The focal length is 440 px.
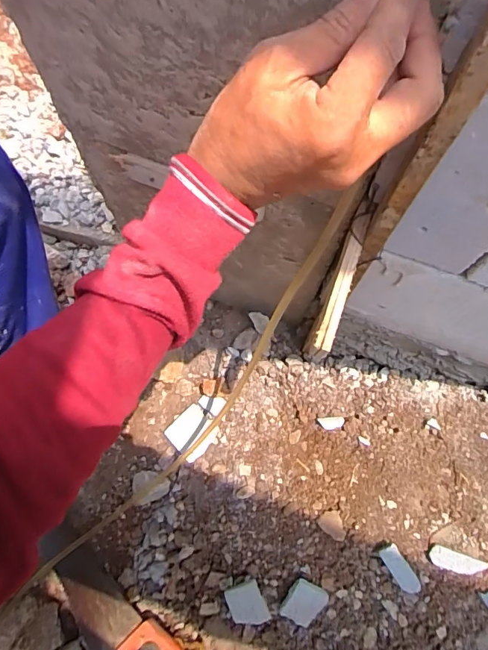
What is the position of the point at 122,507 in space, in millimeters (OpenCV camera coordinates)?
(-196, 294, 694)

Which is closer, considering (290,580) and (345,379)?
(290,580)

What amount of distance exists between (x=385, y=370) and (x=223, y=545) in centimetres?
38.7

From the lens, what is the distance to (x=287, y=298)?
46.9cm

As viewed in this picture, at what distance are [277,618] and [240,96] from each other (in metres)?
0.681

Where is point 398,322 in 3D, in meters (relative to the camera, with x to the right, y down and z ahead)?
(0.219, -0.002, 0.617)

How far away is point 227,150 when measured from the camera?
0.229 metres

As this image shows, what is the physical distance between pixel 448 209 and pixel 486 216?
0.030m

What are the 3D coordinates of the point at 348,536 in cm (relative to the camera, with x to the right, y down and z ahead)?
(15.3, 31.1, 62.4)

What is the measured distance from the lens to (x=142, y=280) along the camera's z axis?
0.255 meters

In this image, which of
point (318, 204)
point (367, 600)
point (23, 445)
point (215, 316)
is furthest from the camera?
point (215, 316)

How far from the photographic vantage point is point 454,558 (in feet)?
1.905

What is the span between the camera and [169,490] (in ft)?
2.357

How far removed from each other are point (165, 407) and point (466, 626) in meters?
0.552

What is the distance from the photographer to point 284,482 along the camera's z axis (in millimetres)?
690

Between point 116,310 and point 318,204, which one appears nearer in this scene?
point 116,310

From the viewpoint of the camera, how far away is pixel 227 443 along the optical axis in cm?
73.6

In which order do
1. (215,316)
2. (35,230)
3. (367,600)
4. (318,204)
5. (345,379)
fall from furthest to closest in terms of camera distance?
(215,316), (345,379), (367,600), (35,230), (318,204)

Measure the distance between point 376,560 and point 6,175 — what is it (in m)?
0.661

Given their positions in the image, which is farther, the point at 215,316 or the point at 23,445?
the point at 215,316

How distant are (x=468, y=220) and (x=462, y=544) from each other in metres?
0.469

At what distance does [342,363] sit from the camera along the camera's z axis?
2.447ft

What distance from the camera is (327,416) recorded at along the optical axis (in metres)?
0.718
